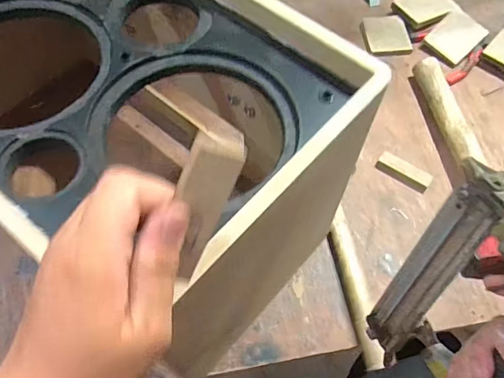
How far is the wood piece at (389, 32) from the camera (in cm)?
75.3
